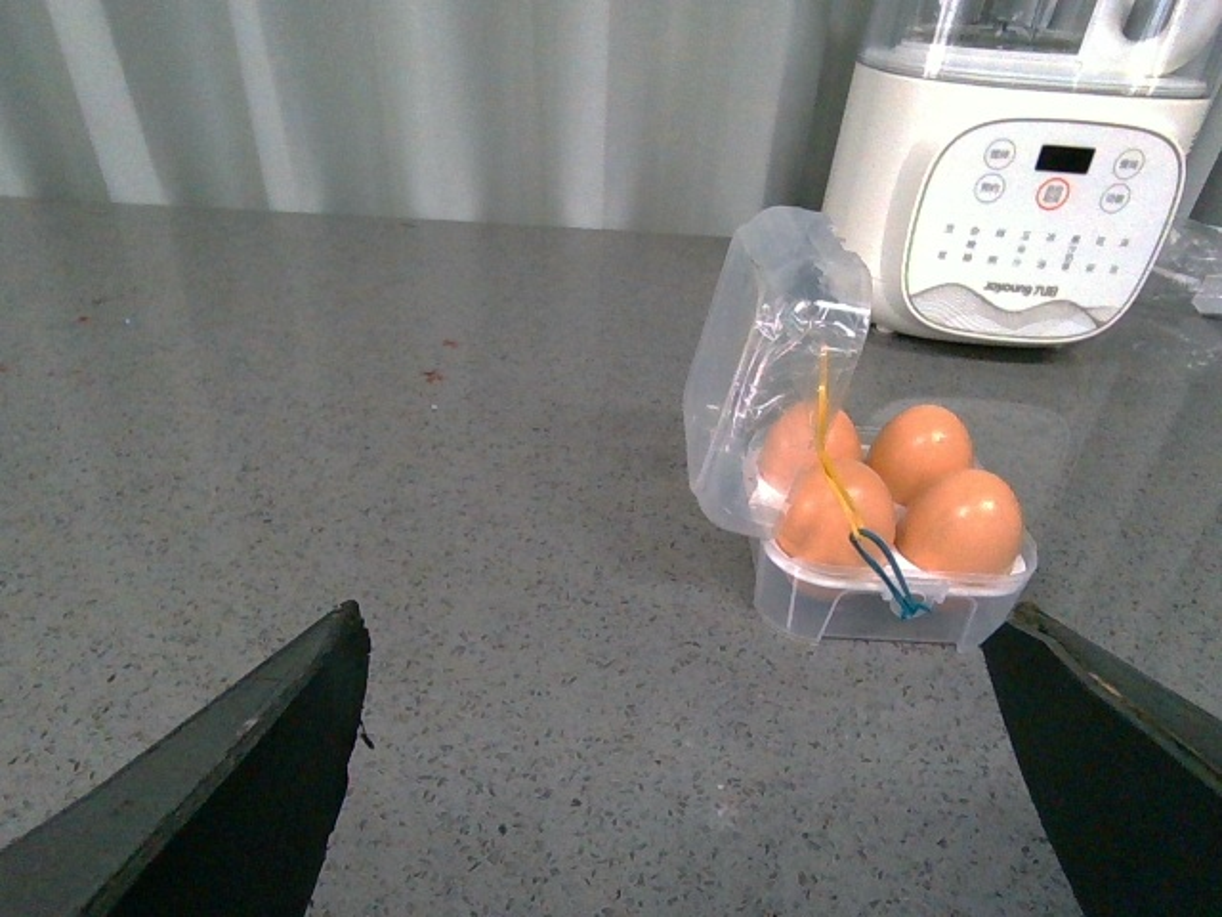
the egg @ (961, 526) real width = 39 mm
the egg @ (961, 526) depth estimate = 257 mm
